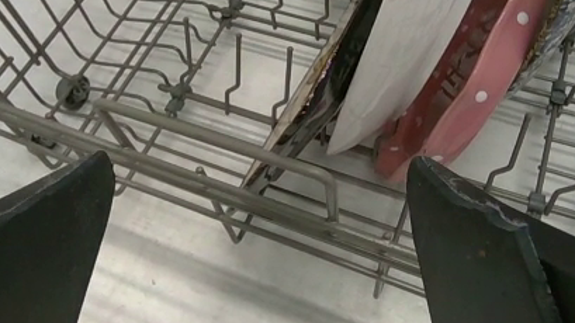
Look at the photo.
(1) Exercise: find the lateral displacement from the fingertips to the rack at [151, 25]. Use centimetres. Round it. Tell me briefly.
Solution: 13 cm to the left, roughly.
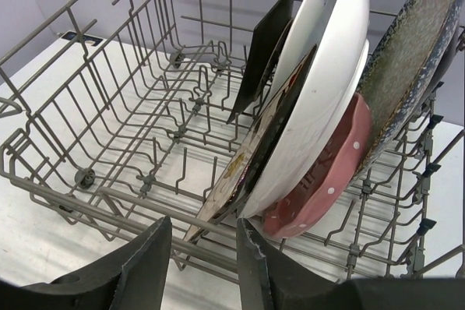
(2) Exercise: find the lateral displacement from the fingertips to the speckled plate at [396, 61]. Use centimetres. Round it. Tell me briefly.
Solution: 22 cm to the right, roughly.
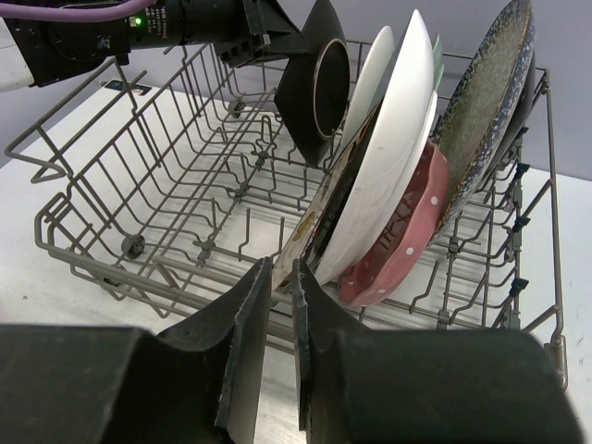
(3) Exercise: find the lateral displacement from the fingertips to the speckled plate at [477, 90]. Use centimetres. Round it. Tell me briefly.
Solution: 21 cm to the right, roughly.
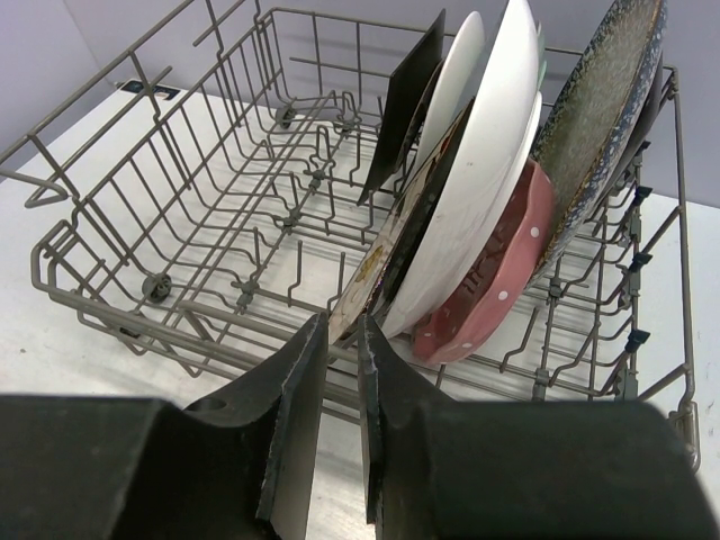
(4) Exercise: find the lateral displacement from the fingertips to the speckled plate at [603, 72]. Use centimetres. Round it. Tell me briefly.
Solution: 22 cm to the right, roughly.
